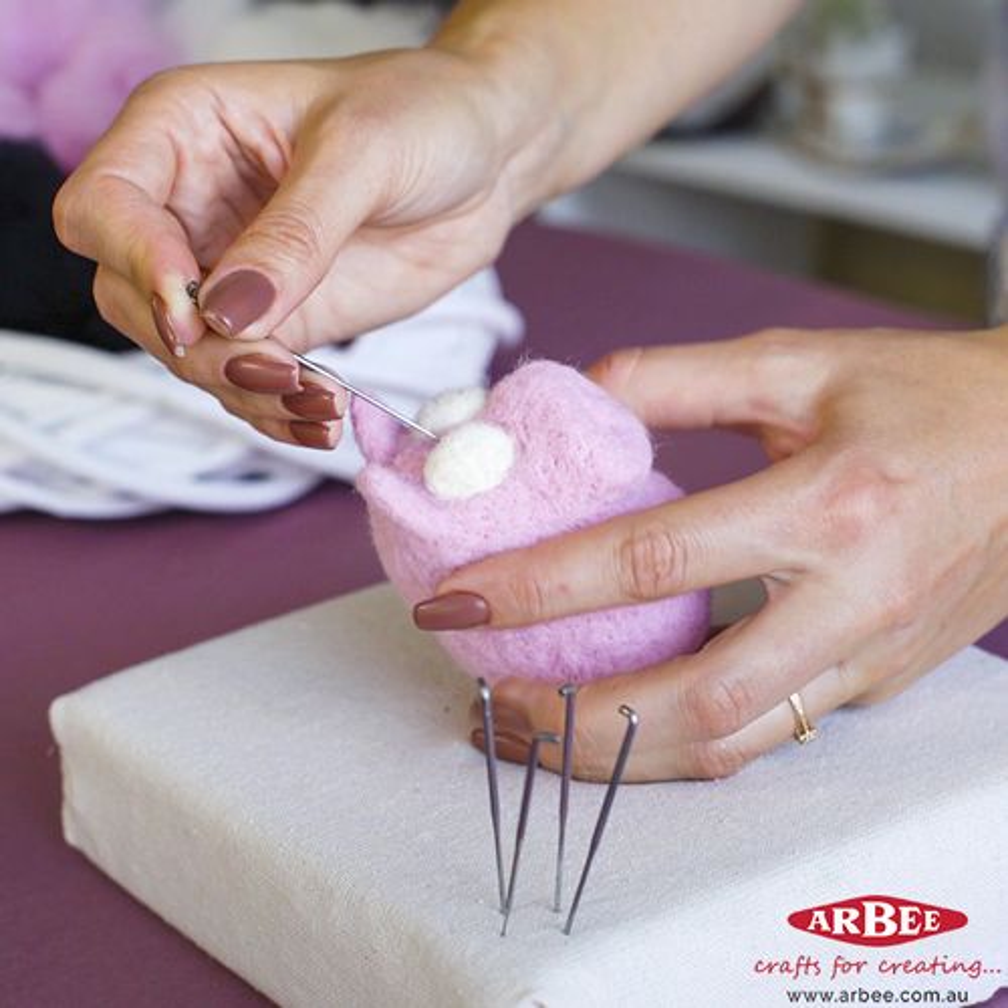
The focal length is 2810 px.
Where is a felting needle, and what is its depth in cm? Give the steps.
Pixel: (337, 380)
Edge pixels: (186, 287), (436, 440)
Apparent size = √((436 − 186)² + (440 − 287)²) = 293 px
Actual size ≈ 5.9 cm
Distance = focal length × actual size ÷ apparent size = 2810 × 5.9 ÷ 293 = 56.6 cm
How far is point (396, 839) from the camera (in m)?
0.532
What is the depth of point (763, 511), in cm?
55.3
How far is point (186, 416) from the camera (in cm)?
72.8
